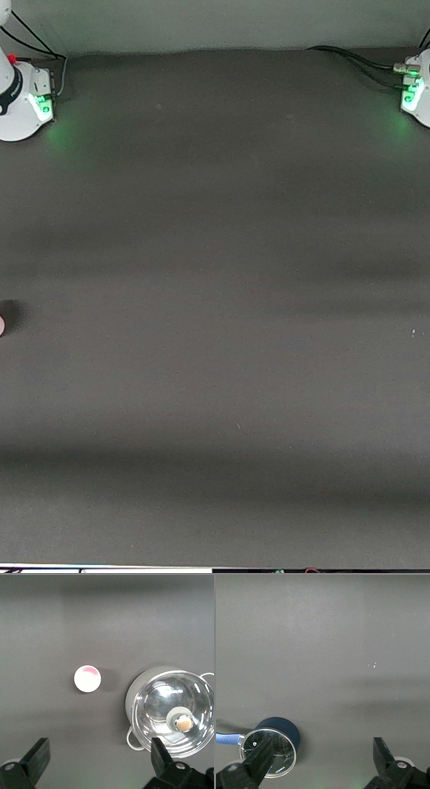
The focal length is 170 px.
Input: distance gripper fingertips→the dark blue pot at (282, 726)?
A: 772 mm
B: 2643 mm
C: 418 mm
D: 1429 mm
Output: C: 418 mm
